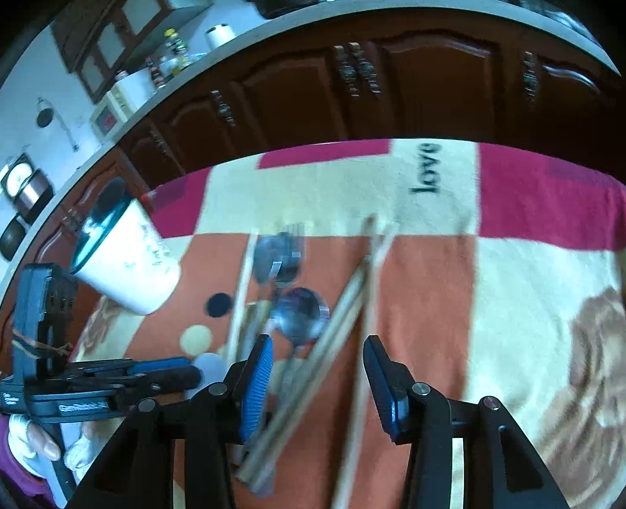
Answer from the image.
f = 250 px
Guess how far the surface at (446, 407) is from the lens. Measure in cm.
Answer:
The camera is 6.1 centimetres from the surface at (446, 407).
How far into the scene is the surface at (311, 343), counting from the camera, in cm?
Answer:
It's 17.0 centimetres away.
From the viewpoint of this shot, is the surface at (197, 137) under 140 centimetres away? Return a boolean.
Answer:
true
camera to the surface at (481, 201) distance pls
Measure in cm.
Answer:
It's roughly 17.2 centimetres from the lens.
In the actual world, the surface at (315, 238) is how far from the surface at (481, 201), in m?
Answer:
It's about 0.159 metres.
